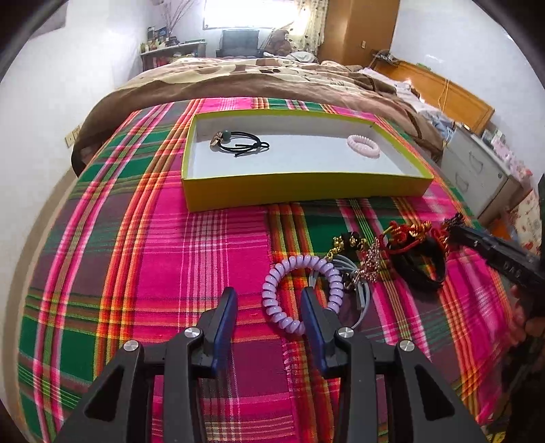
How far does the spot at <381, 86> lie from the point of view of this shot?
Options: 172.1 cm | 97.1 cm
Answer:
97.1 cm
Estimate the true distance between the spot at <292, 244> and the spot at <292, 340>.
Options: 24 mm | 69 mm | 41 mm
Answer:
69 mm
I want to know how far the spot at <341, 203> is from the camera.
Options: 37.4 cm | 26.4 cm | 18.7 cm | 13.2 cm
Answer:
18.7 cm
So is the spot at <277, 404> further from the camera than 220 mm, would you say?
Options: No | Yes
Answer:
No
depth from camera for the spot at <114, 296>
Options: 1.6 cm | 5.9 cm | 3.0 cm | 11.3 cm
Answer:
11.3 cm
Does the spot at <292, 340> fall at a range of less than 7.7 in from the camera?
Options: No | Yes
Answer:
Yes
